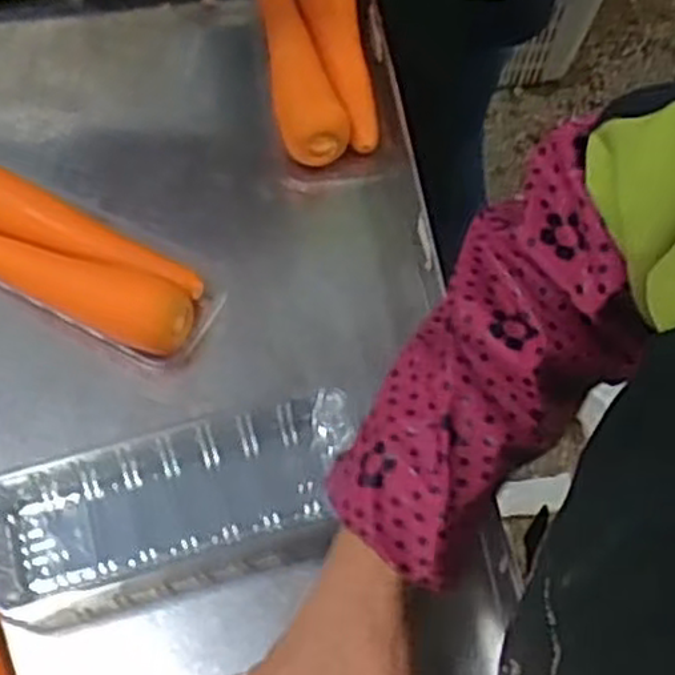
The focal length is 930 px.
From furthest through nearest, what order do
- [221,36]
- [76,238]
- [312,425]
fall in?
1. [221,36]
2. [76,238]
3. [312,425]

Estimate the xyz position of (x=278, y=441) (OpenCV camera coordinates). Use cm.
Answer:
(-3.8, 6.8, 59.0)

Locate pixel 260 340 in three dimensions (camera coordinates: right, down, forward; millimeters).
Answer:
(-55, 3, 649)

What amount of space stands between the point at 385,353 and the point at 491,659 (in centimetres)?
21.8

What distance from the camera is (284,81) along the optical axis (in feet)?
2.33

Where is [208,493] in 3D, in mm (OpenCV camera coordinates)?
(-83, 100, 581)

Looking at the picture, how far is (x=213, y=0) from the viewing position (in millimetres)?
832

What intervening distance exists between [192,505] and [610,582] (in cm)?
34.3

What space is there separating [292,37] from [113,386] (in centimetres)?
31.4

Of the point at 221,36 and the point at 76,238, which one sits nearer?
the point at 76,238

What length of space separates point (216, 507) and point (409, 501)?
0.18 m

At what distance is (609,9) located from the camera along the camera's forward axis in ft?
7.03

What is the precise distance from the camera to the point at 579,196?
1.414ft

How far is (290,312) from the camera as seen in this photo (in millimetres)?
663

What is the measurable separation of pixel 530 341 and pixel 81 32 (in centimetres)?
57.3

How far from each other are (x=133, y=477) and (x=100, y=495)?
2.4 cm

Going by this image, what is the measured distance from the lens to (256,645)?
545 mm

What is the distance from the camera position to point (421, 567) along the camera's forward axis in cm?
43.4

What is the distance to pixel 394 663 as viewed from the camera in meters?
0.42

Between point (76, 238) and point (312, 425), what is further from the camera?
point (76, 238)

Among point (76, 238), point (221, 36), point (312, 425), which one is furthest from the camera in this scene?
point (221, 36)

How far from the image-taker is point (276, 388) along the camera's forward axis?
2.084 feet
